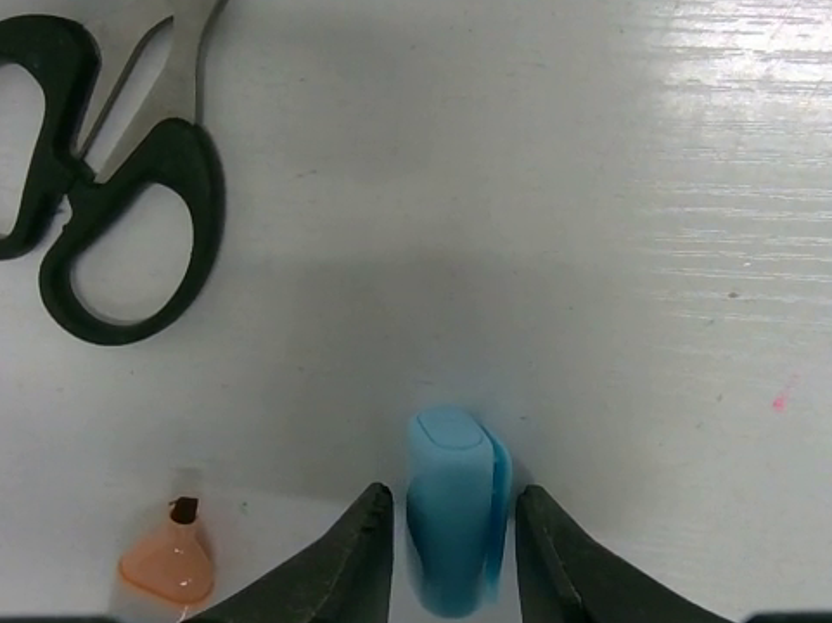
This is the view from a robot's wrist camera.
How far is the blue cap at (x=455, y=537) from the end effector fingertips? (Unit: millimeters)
15 mm
